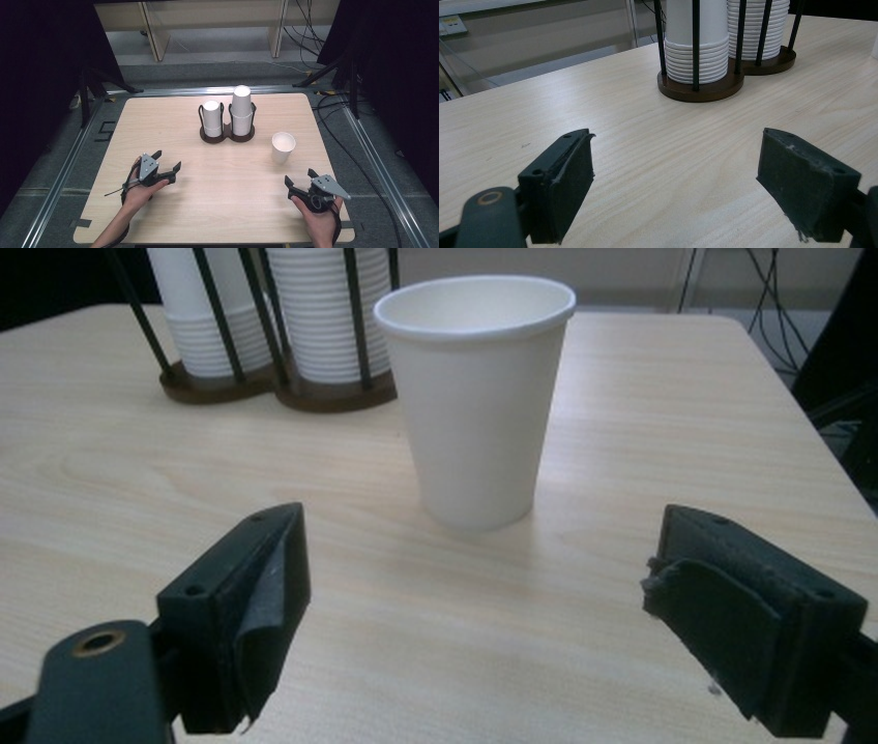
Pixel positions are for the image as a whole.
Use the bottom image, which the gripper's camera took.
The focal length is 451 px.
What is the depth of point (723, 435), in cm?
24.1
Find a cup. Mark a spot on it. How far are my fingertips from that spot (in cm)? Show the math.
Where the fingertips would meet: pixel (473, 530), depth ≈ 11.2 cm
Cup: pixel (477, 394), depth ≈ 15.5 cm
Ahead = object depth - fingertip depth = 15.5 - 11.2 = 4.3 cm
Right of the fingertips ≈ 0.5 cm
Down from the fingertips ≈ -4.4 cm
Total distance = √(ahead² + right² + down²) = √(4.3² + 0.5² + (-4.4)²) = 6.2 cm
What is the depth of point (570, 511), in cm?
20.3
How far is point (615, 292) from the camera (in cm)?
130.1
